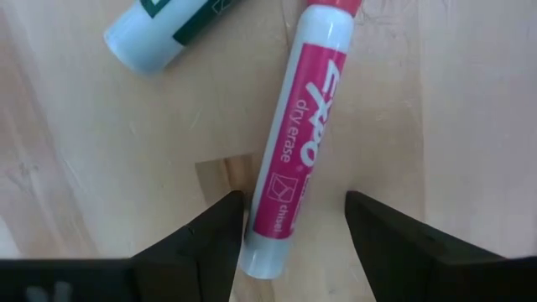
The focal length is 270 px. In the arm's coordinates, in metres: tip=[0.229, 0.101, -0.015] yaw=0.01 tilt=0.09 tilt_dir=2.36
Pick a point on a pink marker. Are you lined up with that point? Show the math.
Pink marker: at (301, 143)
Going straight down, the gripper lands at: (295, 199)
Gap right in the image ≈ 0.000 m
Gap up in the image ≈ 0.027 m
Image right, in the arm's axes = (cos(yaw), sin(yaw)) = (cos(0.01), sin(0.01)) = (1.000, 0.010)
Image up, in the arm's axes = (-sin(yaw), cos(yaw)) = (-0.010, 1.000)
Move = gap right × image right + gap up × image up = 0.000 × (1.000, 0.010) + 0.027 × (-0.010, 1.000) = (0.000, 0.027) m
Target = tip + move = (0.229, 0.101) + (0.000, 0.027) = (0.229, 0.128) m
Distance to move = √(0.000² + 0.027²) = 0.027 m
Lined up (within 0.02 m)? 0.027 ≥ 0.02, so no
